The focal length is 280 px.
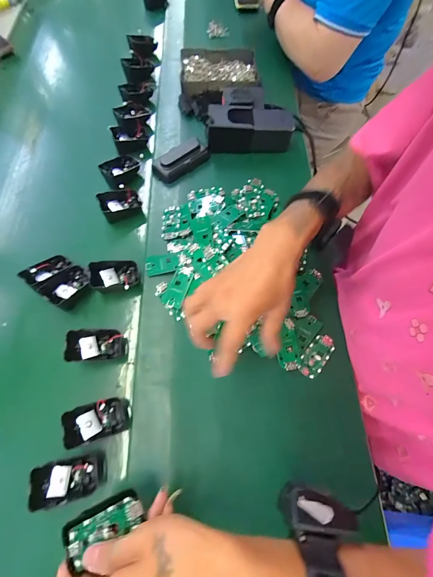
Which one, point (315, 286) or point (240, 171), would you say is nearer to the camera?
point (315, 286)

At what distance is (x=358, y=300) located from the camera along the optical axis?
1.117ft

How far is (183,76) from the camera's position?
1.873 feet

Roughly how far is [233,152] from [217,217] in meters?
0.169

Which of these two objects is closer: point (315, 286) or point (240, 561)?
point (240, 561)

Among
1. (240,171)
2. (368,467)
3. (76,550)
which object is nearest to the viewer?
(76,550)

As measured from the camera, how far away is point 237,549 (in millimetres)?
226

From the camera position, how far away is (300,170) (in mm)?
561

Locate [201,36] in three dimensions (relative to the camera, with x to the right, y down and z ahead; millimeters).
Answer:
(-47, -763, 840)

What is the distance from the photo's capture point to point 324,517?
248mm

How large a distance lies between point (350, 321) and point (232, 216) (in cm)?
23.8

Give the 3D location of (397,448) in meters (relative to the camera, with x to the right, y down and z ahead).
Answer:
(0.222, 0.197, 0.341)

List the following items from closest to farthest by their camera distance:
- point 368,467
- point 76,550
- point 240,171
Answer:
point 76,550 → point 368,467 → point 240,171

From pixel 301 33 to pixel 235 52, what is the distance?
0.454ft

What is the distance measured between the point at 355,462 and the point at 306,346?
7.81 inches

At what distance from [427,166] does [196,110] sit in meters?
0.480

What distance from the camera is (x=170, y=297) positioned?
41.0 cm

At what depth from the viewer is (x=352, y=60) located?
2.137 feet

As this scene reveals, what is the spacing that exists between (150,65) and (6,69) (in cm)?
39.0

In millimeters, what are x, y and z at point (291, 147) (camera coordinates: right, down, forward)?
(146, -273, 539)

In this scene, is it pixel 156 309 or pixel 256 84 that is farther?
pixel 256 84

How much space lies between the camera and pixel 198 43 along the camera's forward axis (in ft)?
2.791

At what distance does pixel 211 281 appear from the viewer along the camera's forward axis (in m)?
0.319
